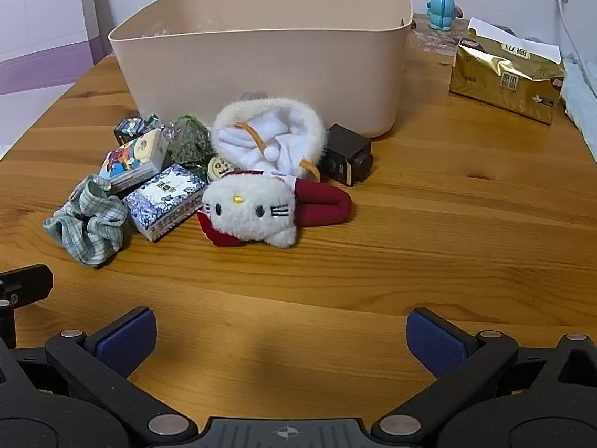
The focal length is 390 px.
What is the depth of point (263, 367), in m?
0.23
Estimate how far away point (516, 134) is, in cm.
36.9
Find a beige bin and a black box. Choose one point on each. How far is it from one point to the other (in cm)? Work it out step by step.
Beige bin: at (323, 41), depth ≈ 28.7 cm
Black box: at (347, 162), depth ≈ 31.2 cm
Gap in the image plane ≈ 9.6 cm
Depth gap = 31.2 − 28.7 = 2.5 cm
Total distance = √(gap in the image plane² + depth gap²) = √(9.6² + 2.5²) = 9.9 cm
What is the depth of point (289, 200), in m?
0.28
